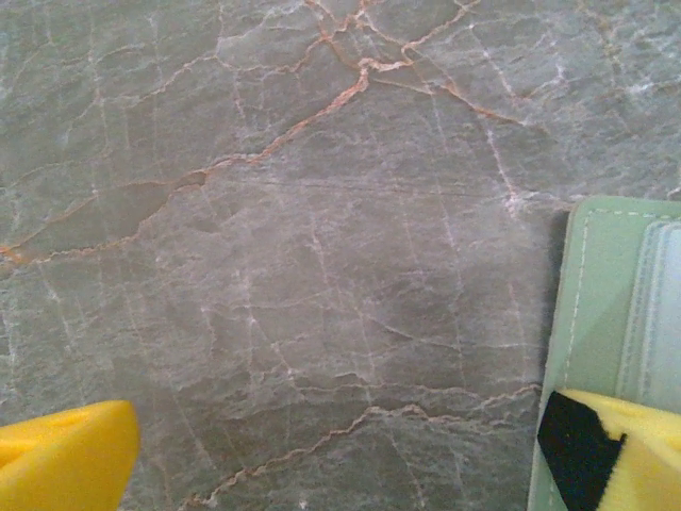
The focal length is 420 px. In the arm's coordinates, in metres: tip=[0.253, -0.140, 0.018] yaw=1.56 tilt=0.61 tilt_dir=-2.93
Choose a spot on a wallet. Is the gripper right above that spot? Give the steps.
Wallet: at (615, 335)
Spot straight below the gripper: (348, 401)
Gap right in the picture ≈ 0.061 m
Gap up in the picture ≈ 0.016 m
Picture right, in the arm's axes = (cos(yaw), sin(yaw)) = (cos(1.56), sin(1.56)) = (0.011, 1.000)
Picture up, in the arm's axes = (-sin(yaw), cos(yaw)) = (-1.000, 0.011)
Move = gap right * picture right + gap up * picture up = 0.061 * (0.011, 1.000) + 0.016 * (-1.000, 0.011) = (-0.015, 0.061) m
Target = tip + move = (0.253, -0.140) + (-0.015, 0.061) = (0.238, -0.079) m
Distance to move = sqrt((-0.015)^2 + 0.061^2) = 0.063 m
Lined up (within 0.02 m)? 0.063 >= 0.02, so no
